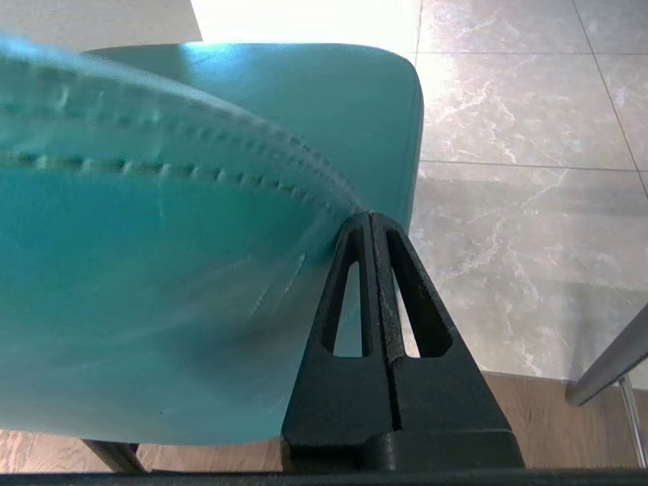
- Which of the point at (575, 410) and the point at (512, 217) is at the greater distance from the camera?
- The farther one is the point at (512, 217).
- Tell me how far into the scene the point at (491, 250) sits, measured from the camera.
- 102.5 centimetres from the camera.
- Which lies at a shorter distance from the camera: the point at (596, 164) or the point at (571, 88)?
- I'd say the point at (596, 164).
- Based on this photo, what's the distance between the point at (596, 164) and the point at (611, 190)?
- That's roughly 10.3 centimetres.
